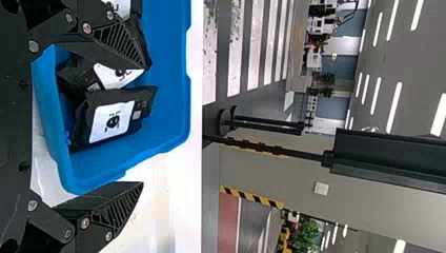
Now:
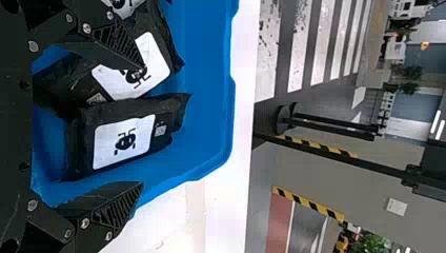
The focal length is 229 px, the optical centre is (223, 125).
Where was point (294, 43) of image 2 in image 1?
[230, 52]
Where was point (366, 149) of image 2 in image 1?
[295, 142]
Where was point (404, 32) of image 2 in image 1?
[319, 44]
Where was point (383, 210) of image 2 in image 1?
[312, 193]
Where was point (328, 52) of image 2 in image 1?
[260, 60]
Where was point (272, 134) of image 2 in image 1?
[217, 135]
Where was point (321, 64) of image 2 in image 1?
[255, 71]
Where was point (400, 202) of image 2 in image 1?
[323, 184]
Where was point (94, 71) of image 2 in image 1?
[95, 66]
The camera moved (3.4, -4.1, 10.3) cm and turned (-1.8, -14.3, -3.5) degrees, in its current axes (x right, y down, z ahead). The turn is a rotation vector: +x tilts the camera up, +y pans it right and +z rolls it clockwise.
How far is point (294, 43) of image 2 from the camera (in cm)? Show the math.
In image 1: (230, 52)
Lens distortion: small
Without the rotation = (230, 52) rotated by (1.8, 14.3, 3.5) degrees = (294, 43)
Disparity in x = 294 - 294 = 0 px, too small to triangulate
Depth by eye ≈ 238.5 cm
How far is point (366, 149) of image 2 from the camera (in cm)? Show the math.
In image 1: (295, 142)
Lens distortion: small
Without the rotation = (295, 142) rotated by (1.8, 14.3, 3.5) degrees = (363, 143)
Disparity in y = 143 - 149 = -6 px, too small to triangulate
Depth by eye ≈ 223.8 cm
